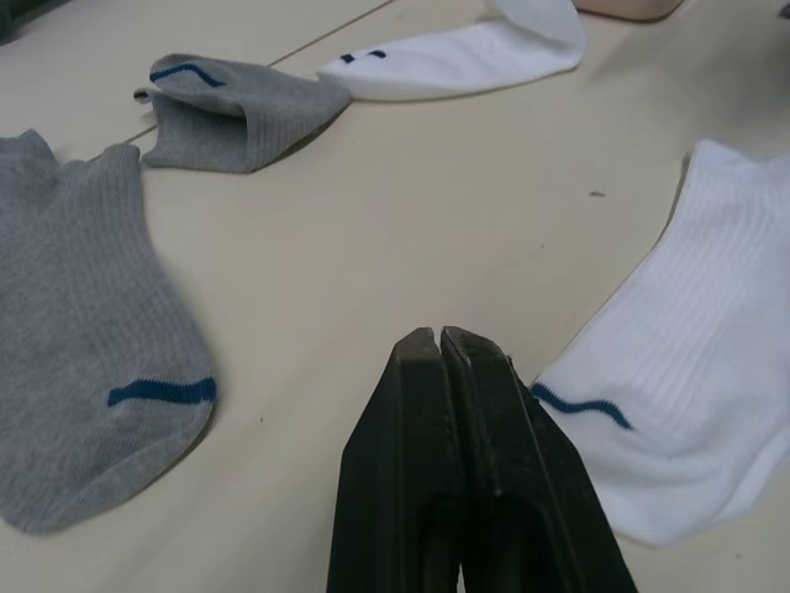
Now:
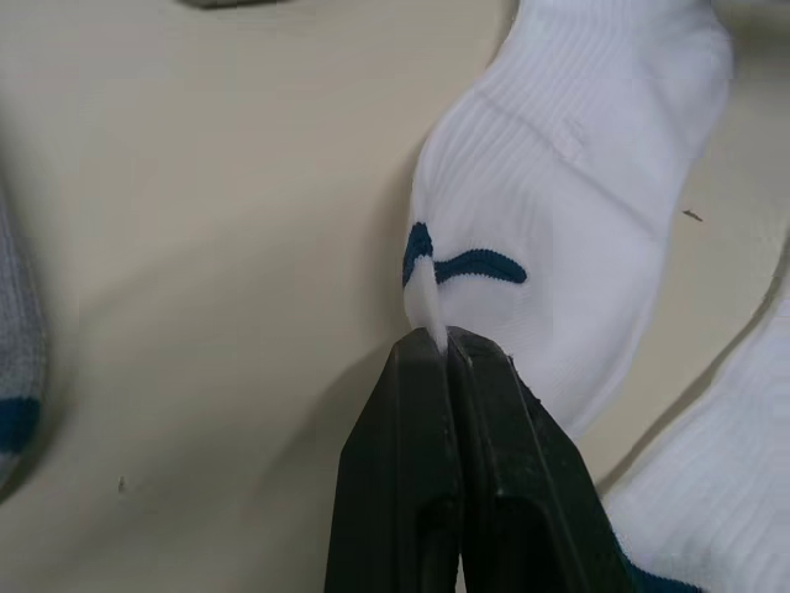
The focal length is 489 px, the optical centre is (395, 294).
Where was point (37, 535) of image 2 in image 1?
[229, 441]
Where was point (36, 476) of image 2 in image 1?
[221, 417]
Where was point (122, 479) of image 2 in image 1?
[263, 411]
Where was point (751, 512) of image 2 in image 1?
[653, 362]
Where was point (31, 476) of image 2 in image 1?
[219, 418]
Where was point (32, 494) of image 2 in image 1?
[222, 425]
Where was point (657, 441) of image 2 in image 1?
[580, 335]
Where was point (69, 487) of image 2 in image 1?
[238, 418]
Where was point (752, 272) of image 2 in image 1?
[654, 220]
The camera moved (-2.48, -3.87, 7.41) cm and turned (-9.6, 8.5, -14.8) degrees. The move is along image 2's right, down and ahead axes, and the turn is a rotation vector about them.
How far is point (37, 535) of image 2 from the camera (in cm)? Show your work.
In image 1: (229, 441)
Lens distortion: small
Corrected for the turn = (229, 441) rotated by (9.6, -8.5, 14.8) degrees = (126, 305)
Parallax in y = 305 - 535 = -230 px
Pixels from centre = 305 - 294 = 11 px
Depth = (focal length * move down - pixels from centre * move ahead) / parallax = (489 * (-3.87) - 11 * 7.41) / (-230) = (-1892.43 - 81.51) / (-230) = -1973.94 / (-230) = 8.6 cm
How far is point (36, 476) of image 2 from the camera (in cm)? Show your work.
In image 1: (221, 417)
Lens distortion: small
Corrected for the turn = (221, 417) rotated by (9.6, -8.5, 14.8) degrees = (122, 279)
Parallax in y = 279 - 476 = -197 px
Pixels from centre = 279 - 294 = -15 px
Depth = (focal length * move down - pixels from centre * move ahead) / parallax = (489 * (-3.87) - (-15) * 7.41) / (-197) = (-1892.43 - (-111.15)) / (-197) = -1781.28 / (-197) = 9.0 cm
